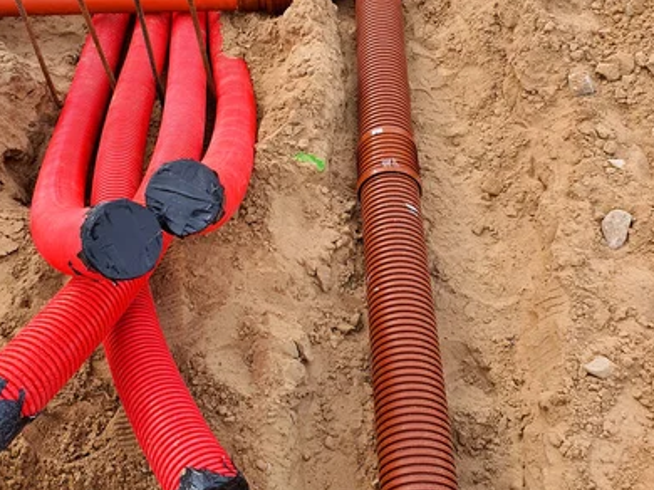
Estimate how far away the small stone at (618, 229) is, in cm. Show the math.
Edge pixels: (616, 209), (616, 249)
Real span ≈ 16.2 cm
Apparent span = 249 - 209 = 40 px
Focal length ≈ 720 px
Distance from the camera = focal length * real span / apparent span = 720 * 16.2 / 40 = 291.6 cm
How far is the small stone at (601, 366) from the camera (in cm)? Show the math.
Edge pixels: (583, 367), (614, 367)
Real span ≈ 11.5 cm
Apparent span = 614 - 583 = 31 px
Distance from the camera = focal length * real span / apparent span = 720 * 11.5 / 31 = 267.1 cm
